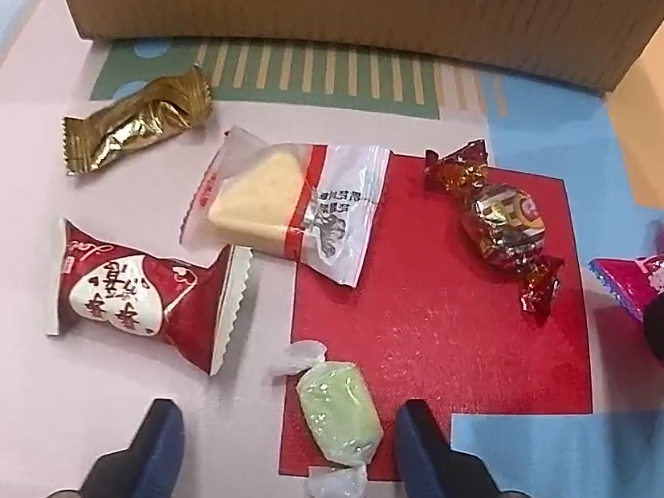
real length of the small green sweet = 29 millimeters.
width of the small green sweet in scene = 17 millimeters.
